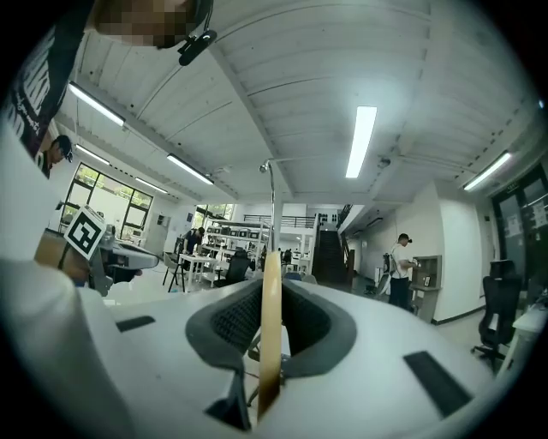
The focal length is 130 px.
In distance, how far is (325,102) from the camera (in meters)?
1.08

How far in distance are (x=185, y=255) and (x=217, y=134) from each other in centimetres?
258.0

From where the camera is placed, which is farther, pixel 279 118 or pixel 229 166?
pixel 229 166

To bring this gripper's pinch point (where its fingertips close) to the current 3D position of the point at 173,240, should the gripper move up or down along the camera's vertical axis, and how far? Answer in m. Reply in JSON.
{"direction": "down", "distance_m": 1.005}

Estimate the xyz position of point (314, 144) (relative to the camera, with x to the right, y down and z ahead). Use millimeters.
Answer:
(621, -1070, 1731)

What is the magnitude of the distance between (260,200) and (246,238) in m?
1.26

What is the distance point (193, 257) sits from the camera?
8.534 ft

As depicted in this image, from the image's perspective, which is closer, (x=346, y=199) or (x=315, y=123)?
(x=315, y=123)

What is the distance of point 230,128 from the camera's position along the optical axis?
5.319 feet

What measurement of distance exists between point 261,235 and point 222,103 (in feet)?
8.21

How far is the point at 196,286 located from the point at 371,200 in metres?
4.69

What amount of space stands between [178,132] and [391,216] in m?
5.56

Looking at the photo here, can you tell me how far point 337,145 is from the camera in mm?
1639

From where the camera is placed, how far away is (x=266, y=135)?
1659 millimetres

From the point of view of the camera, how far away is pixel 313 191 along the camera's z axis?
3.21 meters

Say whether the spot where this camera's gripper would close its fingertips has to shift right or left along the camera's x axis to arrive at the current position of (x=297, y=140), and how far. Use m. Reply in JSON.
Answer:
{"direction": "right", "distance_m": 0.367}

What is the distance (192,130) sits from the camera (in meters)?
1.66

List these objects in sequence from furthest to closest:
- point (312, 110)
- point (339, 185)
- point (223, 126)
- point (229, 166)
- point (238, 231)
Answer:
1. point (238, 231)
2. point (339, 185)
3. point (229, 166)
4. point (223, 126)
5. point (312, 110)

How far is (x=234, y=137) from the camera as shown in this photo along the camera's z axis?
180.3cm

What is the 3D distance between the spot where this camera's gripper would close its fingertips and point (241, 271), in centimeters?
275.6

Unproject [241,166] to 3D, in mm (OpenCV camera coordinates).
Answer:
(-661, -1046, 2591)

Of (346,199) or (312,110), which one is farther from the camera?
(346,199)

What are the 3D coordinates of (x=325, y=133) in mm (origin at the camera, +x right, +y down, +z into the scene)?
(712, -1118, 1495)

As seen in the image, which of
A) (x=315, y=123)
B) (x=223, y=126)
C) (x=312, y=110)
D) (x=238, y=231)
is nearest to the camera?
(x=312, y=110)

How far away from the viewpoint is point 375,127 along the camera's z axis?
1166mm

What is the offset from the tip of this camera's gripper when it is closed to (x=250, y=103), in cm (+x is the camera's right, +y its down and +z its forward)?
(-25.7, -136.8, 110.1)

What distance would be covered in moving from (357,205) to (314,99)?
323.0cm
